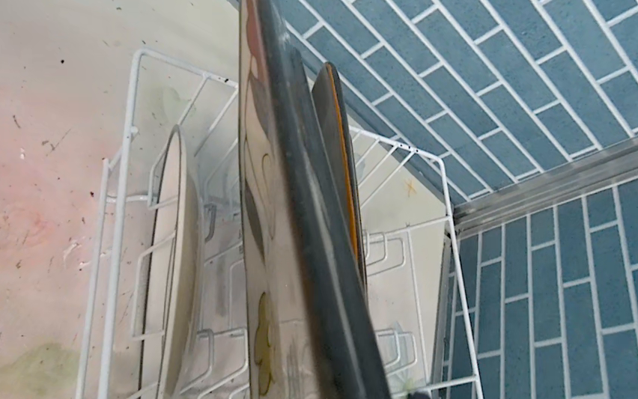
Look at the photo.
the surface at (637, 31) further than 900 millimeters from cam
A. No B. Yes
=> A.
the surface at (612, 224) further than 1000 millimeters from cam
A. Yes B. No
=> B.
the surface at (140, 352) further than 200 millimeters from cam
A. Yes B. No
=> A.
the surface at (21, 260) further than 200 millimeters from cam
A. Yes B. No
=> A.
the surface at (374, 160) further than 1000 millimeters from cam
A. No B. Yes
=> A.
